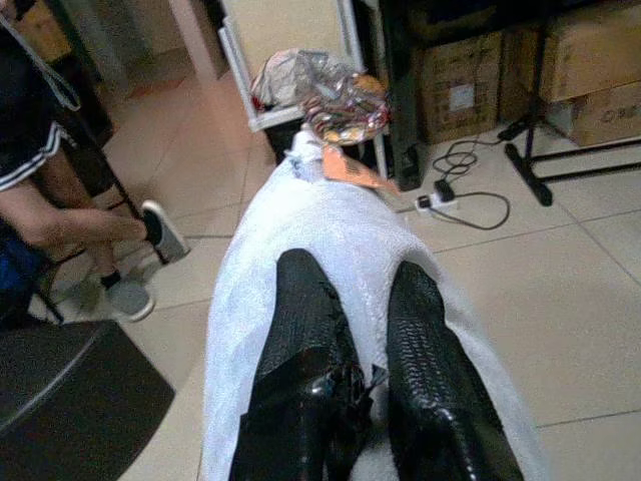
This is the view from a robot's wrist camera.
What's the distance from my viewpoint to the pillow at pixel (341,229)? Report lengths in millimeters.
Approx. 92mm
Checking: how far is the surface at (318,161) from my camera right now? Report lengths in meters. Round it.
Approx. 0.18m
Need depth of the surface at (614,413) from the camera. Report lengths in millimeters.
Approx. 799mm
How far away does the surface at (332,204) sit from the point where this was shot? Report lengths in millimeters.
Approx. 119mm
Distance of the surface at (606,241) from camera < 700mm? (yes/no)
No
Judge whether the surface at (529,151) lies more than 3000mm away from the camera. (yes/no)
No
